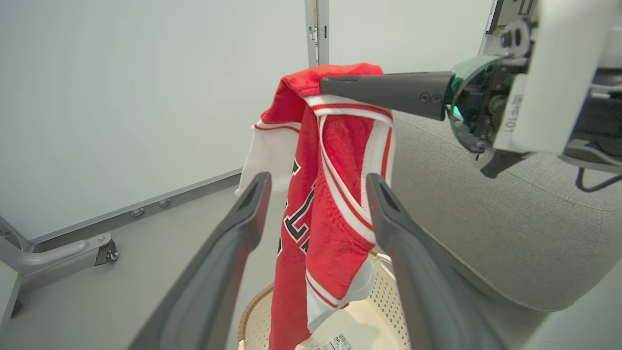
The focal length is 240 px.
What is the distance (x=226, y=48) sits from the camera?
65.3cm

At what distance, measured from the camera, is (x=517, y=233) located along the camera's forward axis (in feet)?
1.245

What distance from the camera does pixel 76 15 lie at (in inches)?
18.44

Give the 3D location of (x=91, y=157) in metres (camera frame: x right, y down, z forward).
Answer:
(-0.590, -0.026, 0.610)

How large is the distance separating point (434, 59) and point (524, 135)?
1207 mm

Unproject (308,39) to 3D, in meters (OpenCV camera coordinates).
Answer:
(-0.010, -0.411, 0.758)

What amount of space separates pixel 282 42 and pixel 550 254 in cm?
78.8

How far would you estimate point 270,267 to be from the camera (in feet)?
2.054

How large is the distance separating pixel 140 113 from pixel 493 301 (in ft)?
3.267

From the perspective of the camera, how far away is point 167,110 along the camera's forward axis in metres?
0.653

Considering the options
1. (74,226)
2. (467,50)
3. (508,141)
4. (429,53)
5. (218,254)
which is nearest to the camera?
(218,254)

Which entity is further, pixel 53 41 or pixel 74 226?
pixel 74 226

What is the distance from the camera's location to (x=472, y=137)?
0.121 m

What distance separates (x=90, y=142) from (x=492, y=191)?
3.003ft

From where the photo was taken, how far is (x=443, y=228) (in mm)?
502

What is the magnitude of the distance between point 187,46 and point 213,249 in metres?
0.699

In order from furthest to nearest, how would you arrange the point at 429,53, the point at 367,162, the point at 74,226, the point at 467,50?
the point at 467,50 > the point at 429,53 > the point at 74,226 > the point at 367,162

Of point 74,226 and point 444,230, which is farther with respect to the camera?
point 74,226

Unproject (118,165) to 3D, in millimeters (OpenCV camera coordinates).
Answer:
(-548, -6, 654)

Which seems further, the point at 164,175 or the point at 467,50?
the point at 467,50

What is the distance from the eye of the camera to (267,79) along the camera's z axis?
75.3 cm

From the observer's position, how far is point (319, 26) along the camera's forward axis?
755 millimetres

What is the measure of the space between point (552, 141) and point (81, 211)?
3.162ft
